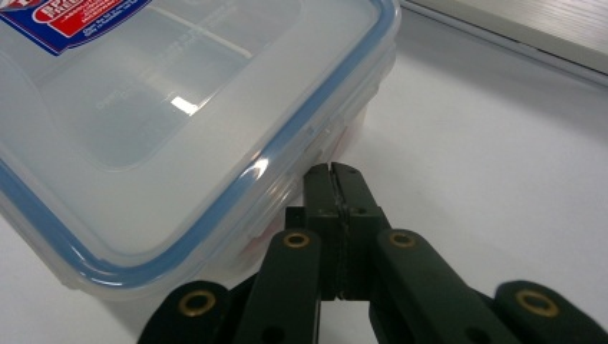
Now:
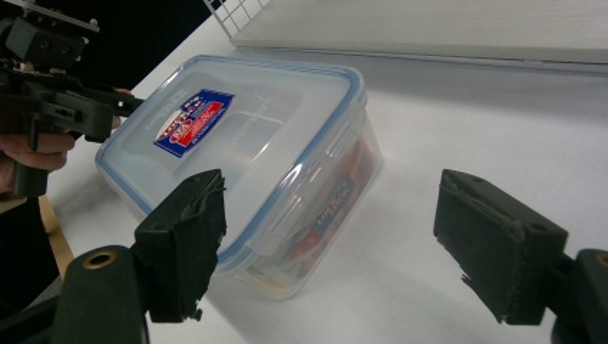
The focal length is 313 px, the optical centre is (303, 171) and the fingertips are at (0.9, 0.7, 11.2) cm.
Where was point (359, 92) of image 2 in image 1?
[389, 33]
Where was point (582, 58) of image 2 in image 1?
[576, 56]
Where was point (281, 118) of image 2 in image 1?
[249, 46]
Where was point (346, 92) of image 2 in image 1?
[370, 28]
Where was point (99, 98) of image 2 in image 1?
out of view
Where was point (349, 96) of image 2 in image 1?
[372, 37]
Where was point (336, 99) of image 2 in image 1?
[351, 38]
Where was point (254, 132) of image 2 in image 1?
[198, 58]
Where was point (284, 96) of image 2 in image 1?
[260, 7]
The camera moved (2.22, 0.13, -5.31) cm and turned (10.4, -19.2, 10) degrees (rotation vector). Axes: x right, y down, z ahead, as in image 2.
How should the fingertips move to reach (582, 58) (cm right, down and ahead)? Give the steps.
Same point in image 1: (576, 56)
Lens distortion: small
Corrected for the turn = (576, 56) rotated by (-10.4, 19.2, -10) degrees = (773, 8)
Disparity in x = 773 - 582 = 191 px
Pixels from centre = 773 - 303 = 470 px
Depth = (focal length * move right - pixels from centre * move ahead) / disparity = (313 * 2.22 - 470 * (-5.31)) / 191 = (694.86 - (-2495.7)) / 191 = 3190.56 / 191 = 16.7 cm
Right of the camera: about 15.0 cm
Down from the camera: about -6.2 cm
Offset = (right, down, depth) - fingertips = (15.0, -6.2, 16.7) - (0.9, 0.7, 11.2) = (14.1, -6.9, 5.5) cm
Between the fingers? no
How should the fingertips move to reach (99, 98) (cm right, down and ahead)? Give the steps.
Same point in image 1: out of view, so can't triangulate
Depth by eye: about 28.3 cm
Right of the camera: about -18.6 cm
Down from the camera: about -6.7 cm
Offset = (right, down, depth) - fingertips = (-18.6, -6.7, 28.3) - (0.9, 0.7, 11.2) = (-19.5, -7.4, 17.1) cm
Between the fingers? no
